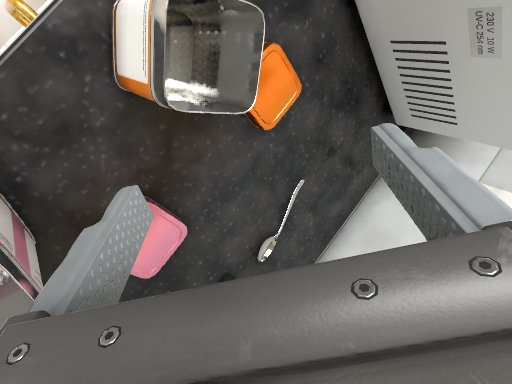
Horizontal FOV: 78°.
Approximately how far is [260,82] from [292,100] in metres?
0.055

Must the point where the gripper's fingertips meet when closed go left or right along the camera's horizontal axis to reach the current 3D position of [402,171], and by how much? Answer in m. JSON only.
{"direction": "right", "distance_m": 0.053}

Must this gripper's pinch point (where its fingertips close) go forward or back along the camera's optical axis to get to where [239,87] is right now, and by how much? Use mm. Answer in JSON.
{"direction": "forward", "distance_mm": 103}

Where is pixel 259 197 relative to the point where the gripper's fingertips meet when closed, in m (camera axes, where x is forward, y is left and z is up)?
(0.288, -0.006, -0.016)

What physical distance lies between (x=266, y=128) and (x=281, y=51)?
0.283 feet

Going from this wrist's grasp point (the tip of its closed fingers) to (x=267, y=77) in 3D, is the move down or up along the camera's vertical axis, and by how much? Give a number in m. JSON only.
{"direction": "up", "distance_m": 0.120}

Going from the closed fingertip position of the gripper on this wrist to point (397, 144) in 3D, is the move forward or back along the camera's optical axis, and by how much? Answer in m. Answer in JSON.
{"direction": "back", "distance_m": 0.031}

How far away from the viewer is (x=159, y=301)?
68 millimetres

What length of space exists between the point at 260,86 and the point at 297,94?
5.8 centimetres

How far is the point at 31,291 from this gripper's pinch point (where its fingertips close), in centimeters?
16.5

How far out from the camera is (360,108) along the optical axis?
504 millimetres

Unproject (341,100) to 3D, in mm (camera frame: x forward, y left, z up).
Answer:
(470, -126, 135)

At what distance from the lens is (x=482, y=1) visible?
0.300 m

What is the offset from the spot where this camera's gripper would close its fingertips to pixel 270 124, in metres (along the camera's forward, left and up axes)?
(0.230, -0.018, 0.073)

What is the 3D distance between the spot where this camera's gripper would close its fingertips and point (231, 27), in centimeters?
16.1

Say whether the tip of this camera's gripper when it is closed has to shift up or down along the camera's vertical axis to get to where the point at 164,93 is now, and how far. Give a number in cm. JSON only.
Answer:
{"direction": "up", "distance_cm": 5.3}

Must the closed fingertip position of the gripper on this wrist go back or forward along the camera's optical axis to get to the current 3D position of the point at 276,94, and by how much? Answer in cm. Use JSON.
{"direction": "forward", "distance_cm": 22.0}

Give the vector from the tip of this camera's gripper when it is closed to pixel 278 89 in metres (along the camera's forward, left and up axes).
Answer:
(0.219, -0.027, 0.111)

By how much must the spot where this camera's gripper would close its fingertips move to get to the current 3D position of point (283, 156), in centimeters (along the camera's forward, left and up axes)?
(28.8, -3.9, 4.1)

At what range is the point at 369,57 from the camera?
1.551 feet
